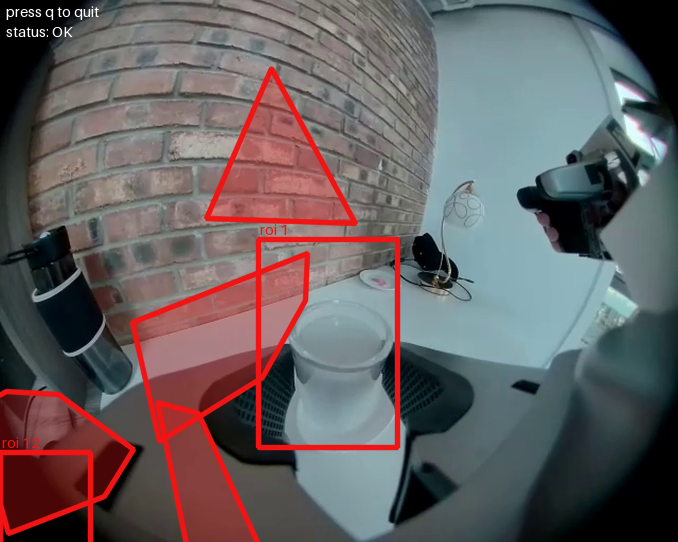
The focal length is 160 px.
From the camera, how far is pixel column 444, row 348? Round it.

31 centimetres

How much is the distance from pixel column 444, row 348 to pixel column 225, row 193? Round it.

55 centimetres

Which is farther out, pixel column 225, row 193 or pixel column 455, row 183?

pixel column 455, row 183

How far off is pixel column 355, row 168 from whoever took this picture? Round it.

41 centimetres

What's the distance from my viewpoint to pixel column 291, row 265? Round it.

39 centimetres

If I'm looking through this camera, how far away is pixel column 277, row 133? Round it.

25 centimetres

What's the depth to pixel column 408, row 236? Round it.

82 centimetres

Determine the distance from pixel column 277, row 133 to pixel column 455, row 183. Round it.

92 centimetres

